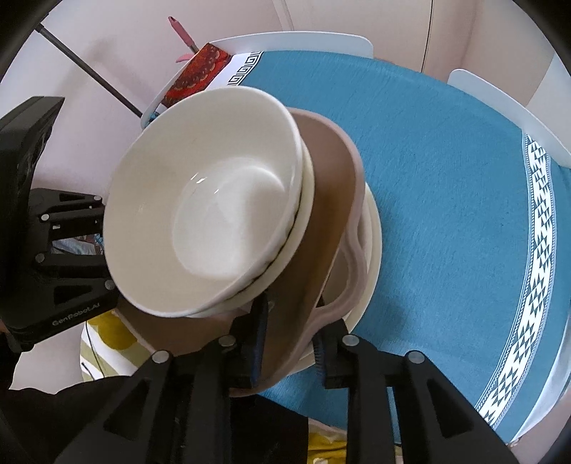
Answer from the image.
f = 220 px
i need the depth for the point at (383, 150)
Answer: I'd estimate 14.6 cm.
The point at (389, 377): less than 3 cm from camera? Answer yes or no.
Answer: no
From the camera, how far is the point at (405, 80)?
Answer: Depth: 15.3 cm.
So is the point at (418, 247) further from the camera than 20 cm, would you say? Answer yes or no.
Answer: no
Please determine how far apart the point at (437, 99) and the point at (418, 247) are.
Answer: My estimate is 15.8 cm.
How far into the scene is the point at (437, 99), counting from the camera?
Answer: Close to 14.2 cm.
